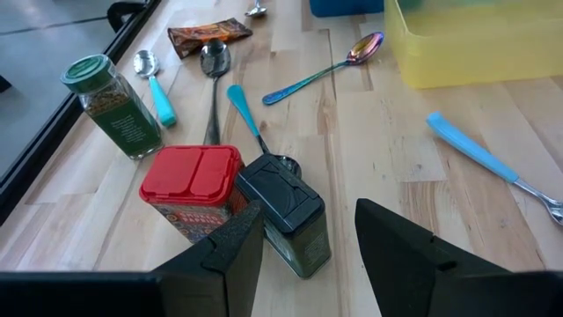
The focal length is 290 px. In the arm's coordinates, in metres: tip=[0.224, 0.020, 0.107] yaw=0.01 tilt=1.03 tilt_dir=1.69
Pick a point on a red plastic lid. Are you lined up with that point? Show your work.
Red plastic lid: at (192, 172)
Spot straight below the gripper: (329, 293)
Gap right in the image ~ -0.080 m
Gap up in the image ~ 0.060 m
Image right, in the arm's axes = (cos(yaw), sin(yaw)) = (cos(0.01), sin(0.01)) = (1.000, 0.010)
Image up, in the arm's axes = (-sin(yaw), cos(yaw)) = (-0.010, 1.000)
Move = gap right * image right + gap up * image up = -0.080 * (1.000, 0.010) + 0.060 * (-0.010, 1.000) = (-0.081, 0.059) m
New position = tip + move = (0.224, 0.020) + (-0.081, 0.059) = (0.143, 0.079) m
Length of the move = sqrt((-0.081)**2 + 0.059**2) = 0.100 m
Lined up (within 0.02 m)? 0.100 >= 0.02, so no
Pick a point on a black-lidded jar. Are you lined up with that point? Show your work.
Black-lidded jar: at (266, 183)
Spot straight below the gripper: (329, 293)
Gap right in the image ~ -0.029 m
Gap up in the image ~ 0.044 m
Image right, in the arm's axes = (cos(yaw), sin(yaw)) = (cos(0.01), sin(0.01)) = (1.000, 0.010)
Image up, in the arm's axes = (-sin(yaw), cos(yaw)) = (-0.010, 1.000)
Move = gap right * image right + gap up * image up = -0.029 * (1.000, 0.010) + 0.044 * (-0.010, 1.000) = (-0.029, 0.044) m
New position = tip + move = (0.224, 0.020) + (-0.029, 0.044) = (0.195, 0.064) m
Length of the move = sqrt((-0.029)**2 + 0.044**2) = 0.053 m
Lined up (within 0.02 m)? 0.053 >= 0.02, so no
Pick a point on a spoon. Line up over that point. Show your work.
Spoon: at (364, 48)
Spot straight below the gripper: (329, 293)
Gap right in the image ~ 0.073 m
Gap up in the image ~ 0.280 m
Image right, in the arm's axes = (cos(yaw), sin(yaw)) = (cos(0.01), sin(0.01)) = (1.000, 0.010)
Image up, in the arm's axes = (-sin(yaw), cos(yaw)) = (-0.010, 1.000)
Move = gap right * image right + gap up * image up = 0.073 * (1.000, 0.010) + 0.280 * (-0.010, 1.000) = (0.070, 0.281) m
New position = tip + move = (0.224, 0.020) + (0.070, 0.281) = (0.294, 0.301) m
Length of the move = sqrt(0.070**2 + 0.281**2) = 0.290 m
Lined up before moving (within 0.02 m)? 0.290 >= 0.02, so no
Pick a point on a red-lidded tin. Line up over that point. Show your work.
Red-lidded tin: at (188, 188)
Spot straight below the gripper: (329, 293)
Gap right in the image ~ -0.081 m
Gap up in the image ~ 0.047 m
Image right, in the arm's axes = (cos(yaw), sin(yaw)) = (cos(0.01), sin(0.01)) = (1.000, 0.010)
Image up, in the arm's axes = (-sin(yaw), cos(yaw)) = (-0.010, 1.000)
Move = gap right * image right + gap up * image up = -0.081 * (1.000, 0.010) + 0.047 * (-0.010, 1.000) = (-0.081, 0.046) m
New position = tip + move = (0.224, 0.020) + (-0.081, 0.046) = (0.143, 0.066) m
Length of the move = sqrt((-0.081)**2 + 0.046**2) = 0.093 m
Lined up before moving (within 0.02 m)? 0.093 >= 0.02, so no
